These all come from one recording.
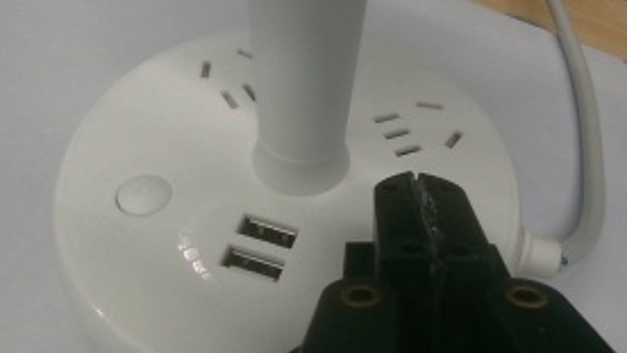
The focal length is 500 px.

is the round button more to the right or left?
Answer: left
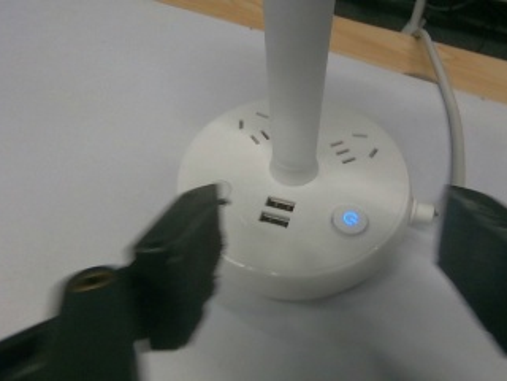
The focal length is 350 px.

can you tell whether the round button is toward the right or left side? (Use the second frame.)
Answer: right
